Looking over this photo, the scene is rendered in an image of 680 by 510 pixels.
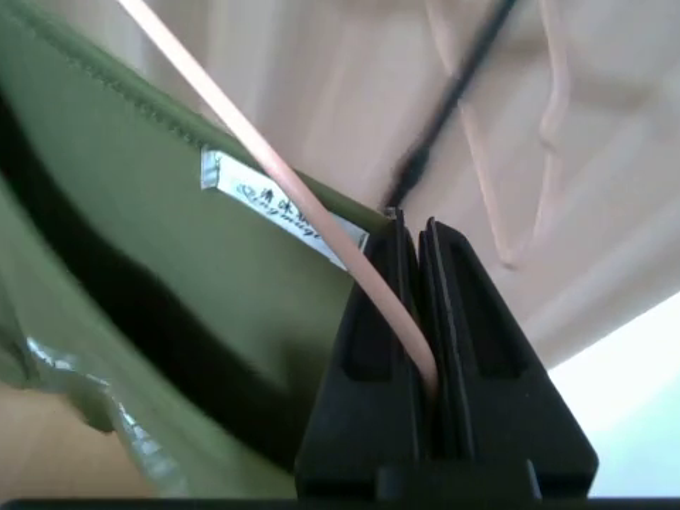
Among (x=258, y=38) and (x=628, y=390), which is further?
(x=628, y=390)

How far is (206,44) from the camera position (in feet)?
2.287

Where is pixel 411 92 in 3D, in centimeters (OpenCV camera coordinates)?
(11.7, -26.1, 73.4)

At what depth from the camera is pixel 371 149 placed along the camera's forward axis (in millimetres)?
836

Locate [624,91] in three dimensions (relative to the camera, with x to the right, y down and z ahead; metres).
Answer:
(0.469, -0.271, 0.715)

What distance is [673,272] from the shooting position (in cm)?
90.7

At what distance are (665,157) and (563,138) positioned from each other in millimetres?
199

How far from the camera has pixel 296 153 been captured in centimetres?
86.4

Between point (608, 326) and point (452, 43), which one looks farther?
point (608, 326)

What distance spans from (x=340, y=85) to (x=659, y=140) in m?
0.577

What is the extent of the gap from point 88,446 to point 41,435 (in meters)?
0.085

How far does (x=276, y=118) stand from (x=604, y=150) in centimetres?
59.0

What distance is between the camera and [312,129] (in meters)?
0.817

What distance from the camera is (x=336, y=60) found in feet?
2.319

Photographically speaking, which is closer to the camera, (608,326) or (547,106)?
(547,106)

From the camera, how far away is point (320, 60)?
710 millimetres

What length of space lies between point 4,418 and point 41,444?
0.270 feet

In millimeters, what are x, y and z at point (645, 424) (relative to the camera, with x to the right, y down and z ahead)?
(665, 370, 937)

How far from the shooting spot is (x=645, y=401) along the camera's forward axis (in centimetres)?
94.6

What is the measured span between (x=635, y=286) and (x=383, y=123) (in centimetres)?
68.5

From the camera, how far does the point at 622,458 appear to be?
3.167ft
